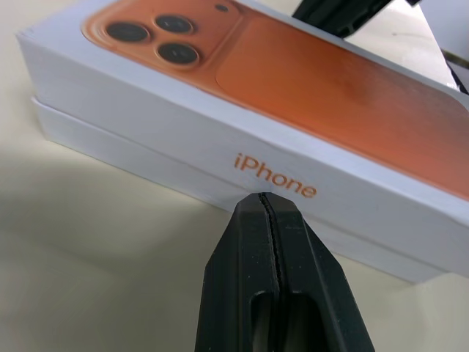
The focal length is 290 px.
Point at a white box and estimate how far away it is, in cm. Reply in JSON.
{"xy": [108, 106], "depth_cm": 8.9}
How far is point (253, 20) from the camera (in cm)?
12.6
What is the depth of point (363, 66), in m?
0.131
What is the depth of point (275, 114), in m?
0.086
